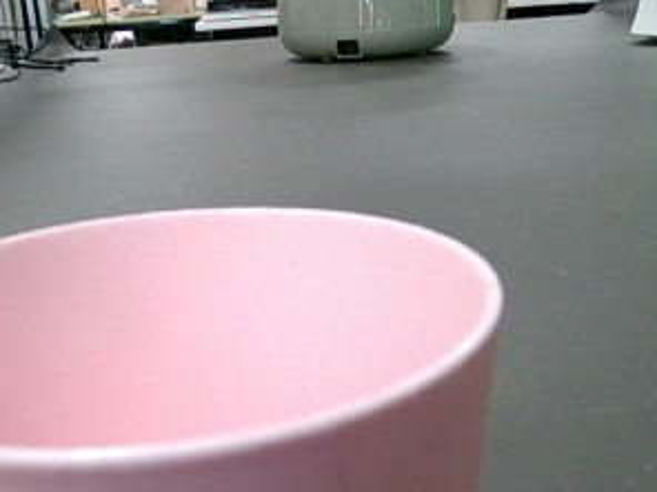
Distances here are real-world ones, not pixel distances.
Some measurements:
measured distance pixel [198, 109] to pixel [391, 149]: 31.1 centimetres
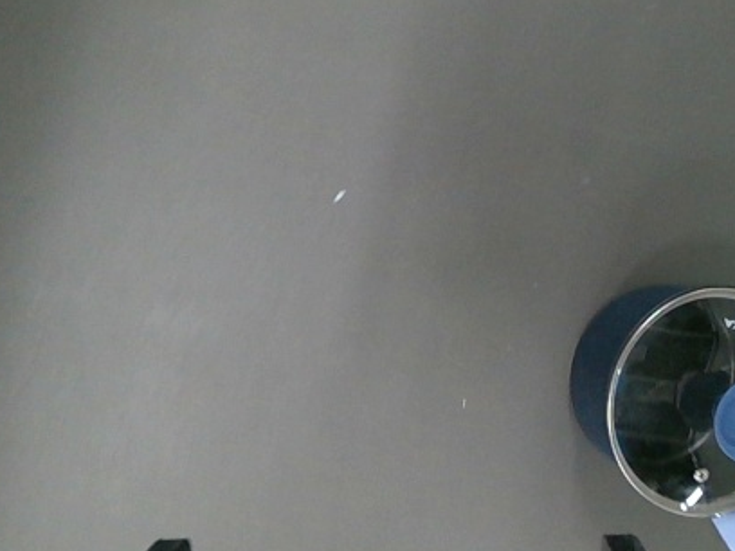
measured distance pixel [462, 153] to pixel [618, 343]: 18.5 centimetres
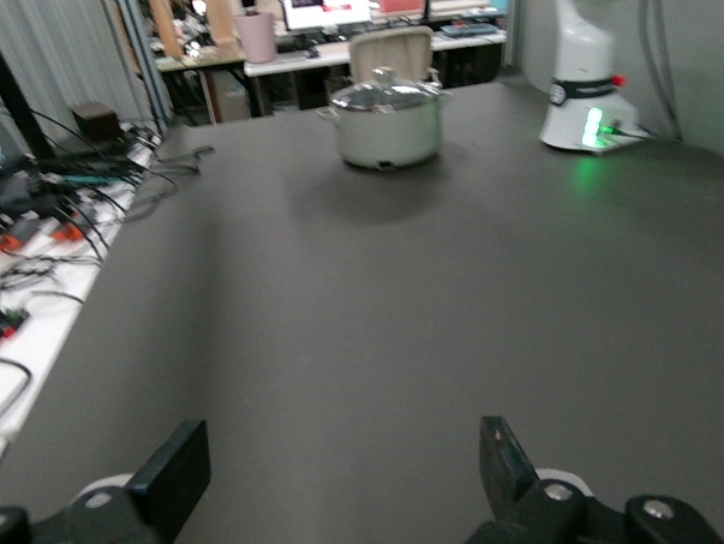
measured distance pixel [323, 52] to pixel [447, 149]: 185.9 centimetres
